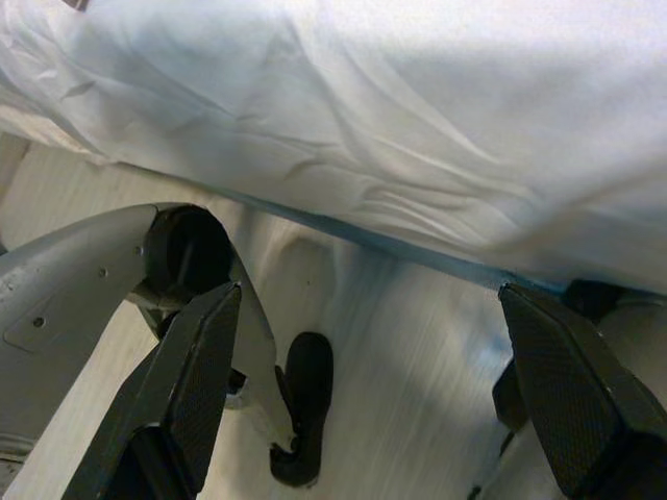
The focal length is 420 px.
Which is the closer of the two, the spot at (459, 203) or the spot at (496, 123)?
Answer: spot at (496, 123)
What's the range from the camera to the spot at (369, 388)? Give it in meters. Leave out the unit.
Answer: 0.581
Tell me: the spot at (476, 98) or the spot at (600, 24), which is nearer the camera?
Answer: spot at (600, 24)
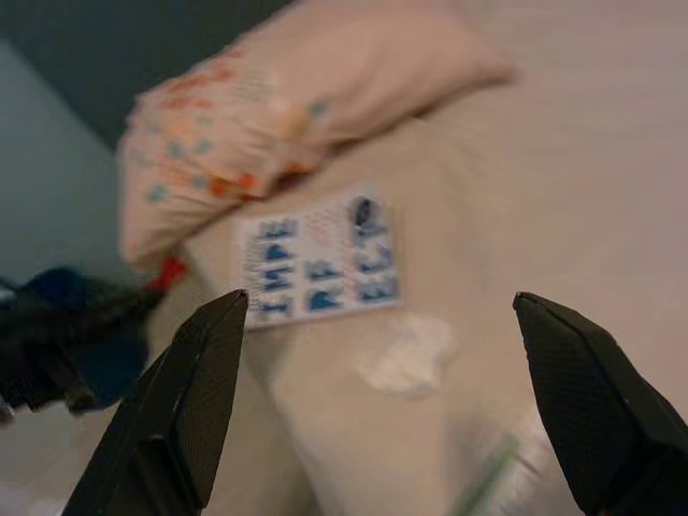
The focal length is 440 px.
Which is the closer of the two, the spot at (432, 370) or the spot at (130, 415)?
Answer: spot at (130, 415)
What's the range from the camera to the spot at (371, 337)? Give it in meters. Leave out the unit.
Answer: 0.406
Tell me: the spot at (286, 247) or the spot at (434, 312), which is nearer the camera?
Answer: spot at (434, 312)
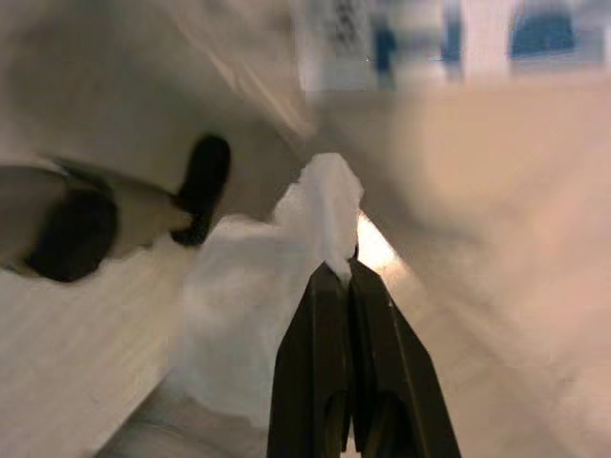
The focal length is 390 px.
Which is the closer of the two, the spot at (80, 197) or the spot at (322, 217)?
Answer: spot at (322, 217)
What's the range from the camera to the spot at (343, 309)? Give it in meters. Leave out the unit.
Answer: 0.080
Tell me: the spot at (379, 323) or the spot at (27, 254), which is nearer the camera?
Answer: spot at (379, 323)
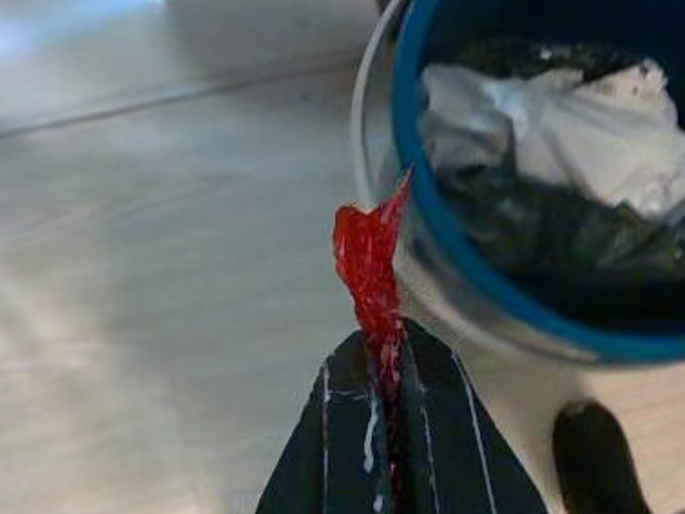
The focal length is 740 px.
Which is the closer of the two, the spot at (151, 342) or the spot at (627, 276)?
Answer: spot at (627, 276)
What's the range from the camera to the spot at (285, 192)? Give it in meters. Leave out the unit.
Answer: 0.657
Tell me: the spot at (644, 169) or the spot at (167, 209), which is nearer the camera?
Answer: spot at (644, 169)
